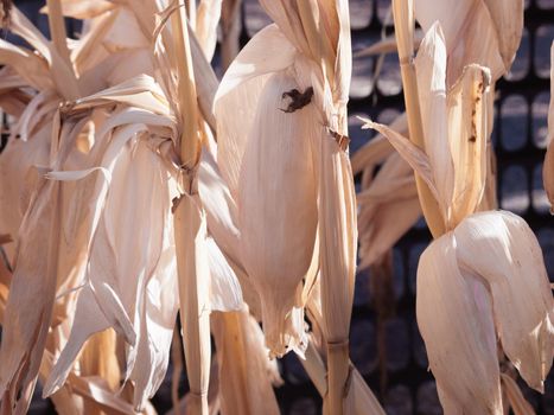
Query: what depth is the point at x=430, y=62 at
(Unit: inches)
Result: Roughly 47.4 inches.
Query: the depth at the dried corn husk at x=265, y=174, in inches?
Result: I'd estimate 45.9 inches.
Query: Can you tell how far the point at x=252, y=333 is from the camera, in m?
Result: Close to 1.447 meters.
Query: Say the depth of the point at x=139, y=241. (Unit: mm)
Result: It's roughly 1255 millimeters from the lens.
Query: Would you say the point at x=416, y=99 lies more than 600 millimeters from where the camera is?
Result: yes
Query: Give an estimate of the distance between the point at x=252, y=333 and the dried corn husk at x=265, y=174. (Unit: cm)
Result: My estimate is 31.4 centimeters.
